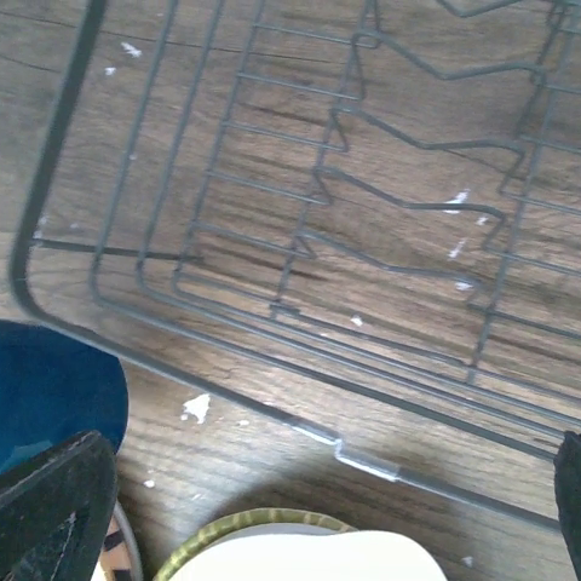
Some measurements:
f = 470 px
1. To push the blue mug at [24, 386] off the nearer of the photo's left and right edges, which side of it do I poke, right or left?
right
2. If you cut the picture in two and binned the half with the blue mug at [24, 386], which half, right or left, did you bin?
left
